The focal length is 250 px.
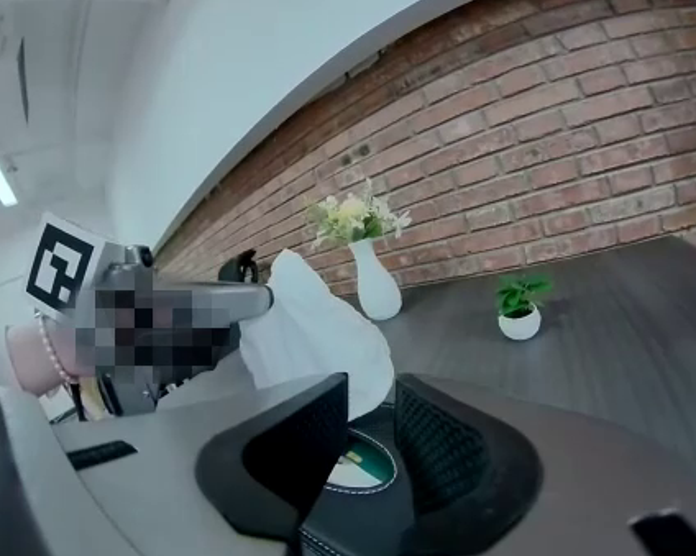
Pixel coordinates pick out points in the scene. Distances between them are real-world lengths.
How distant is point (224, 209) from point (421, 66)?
111.6 cm

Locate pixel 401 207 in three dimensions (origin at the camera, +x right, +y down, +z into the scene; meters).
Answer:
(0.150, -0.201, 0.677)

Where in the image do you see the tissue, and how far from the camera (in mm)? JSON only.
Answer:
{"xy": [311, 330], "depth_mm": 207}

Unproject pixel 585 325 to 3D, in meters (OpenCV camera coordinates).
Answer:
(0.340, 0.079, 0.269)

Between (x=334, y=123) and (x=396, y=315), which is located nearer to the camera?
(x=396, y=315)

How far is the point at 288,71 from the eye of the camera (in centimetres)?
57.2

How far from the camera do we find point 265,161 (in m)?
0.921

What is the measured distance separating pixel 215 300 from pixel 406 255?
0.612 metres

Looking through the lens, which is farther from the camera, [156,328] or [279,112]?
[279,112]

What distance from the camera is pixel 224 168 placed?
972mm

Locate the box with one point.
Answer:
[348, 525]

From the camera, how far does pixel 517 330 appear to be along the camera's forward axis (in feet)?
1.014

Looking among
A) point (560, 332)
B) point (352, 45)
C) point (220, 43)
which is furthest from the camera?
point (220, 43)

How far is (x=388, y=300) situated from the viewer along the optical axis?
1.926 feet

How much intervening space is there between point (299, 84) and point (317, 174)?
0.972 feet

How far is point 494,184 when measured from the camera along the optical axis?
1.676ft

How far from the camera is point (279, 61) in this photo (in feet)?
1.882

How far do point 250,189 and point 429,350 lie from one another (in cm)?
99.0

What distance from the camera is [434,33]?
0.433 meters
